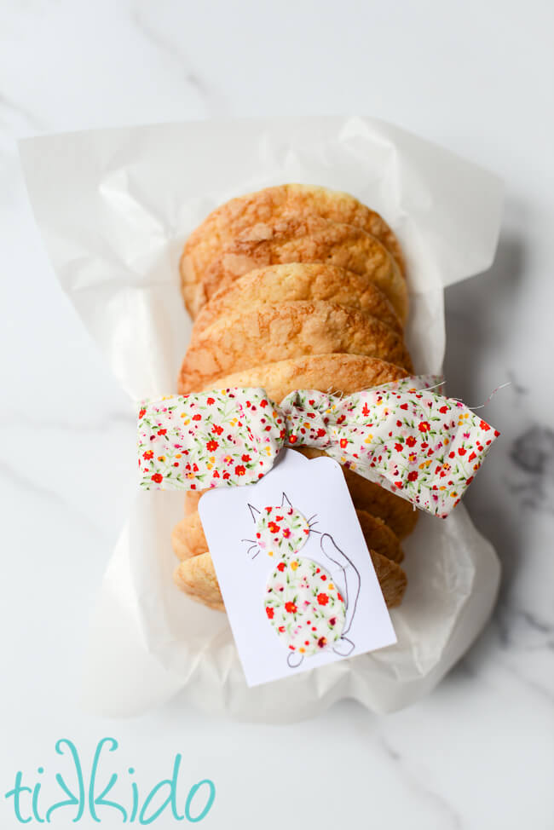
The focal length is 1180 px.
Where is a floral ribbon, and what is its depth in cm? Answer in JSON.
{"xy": [332, 424], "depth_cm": 39.2}
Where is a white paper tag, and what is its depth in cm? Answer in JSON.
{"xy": [294, 569], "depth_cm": 38.3}
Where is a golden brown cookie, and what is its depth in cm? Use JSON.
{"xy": [211, 595], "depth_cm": 42.1}
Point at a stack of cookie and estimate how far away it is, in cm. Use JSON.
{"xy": [295, 334], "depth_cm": 40.5}
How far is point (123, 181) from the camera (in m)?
0.463
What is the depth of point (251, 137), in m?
0.470
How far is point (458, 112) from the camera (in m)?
0.487
